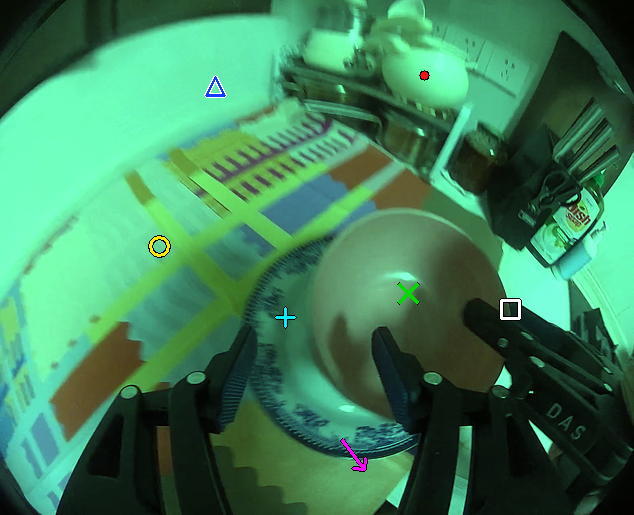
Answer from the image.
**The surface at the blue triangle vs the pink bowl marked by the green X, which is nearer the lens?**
For the surface at the blue triangle versus the pink bowl marked by the green X, closer to the camera is the pink bowl marked by the green X.

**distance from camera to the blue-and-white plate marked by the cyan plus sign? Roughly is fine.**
As far as I can tell, the blue-and-white plate marked by the cyan plus sign is 21 cm from the camera.

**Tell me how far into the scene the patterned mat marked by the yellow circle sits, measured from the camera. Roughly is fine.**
Seen from the camera, the patterned mat marked by the yellow circle lies at a depth of 25 cm.

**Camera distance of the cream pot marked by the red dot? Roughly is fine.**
The camera's distance to the cream pot marked by the red dot comes out to 25 cm.

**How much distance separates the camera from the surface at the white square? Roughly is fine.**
The camera's distance to the surface at the white square comes out to 13 cm.

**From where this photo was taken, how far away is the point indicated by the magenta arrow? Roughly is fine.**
The camera is separated from the point indicated by the magenta arrow by 16 cm.

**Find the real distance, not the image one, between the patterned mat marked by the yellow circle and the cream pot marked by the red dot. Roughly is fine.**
A straight line from the patterned mat marked by the yellow circle to the cream pot marked by the red dot would be 44 cm long.

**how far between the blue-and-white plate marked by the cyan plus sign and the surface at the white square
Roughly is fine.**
The estimated distance from the surface at the white square to the blue-and-white plate marked by the cyan plus sign is 18 cm.

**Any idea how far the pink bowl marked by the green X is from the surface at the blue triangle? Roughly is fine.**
The 3D distance between the pink bowl marked by the green X and the surface at the blue triangle comes to 48 cm.

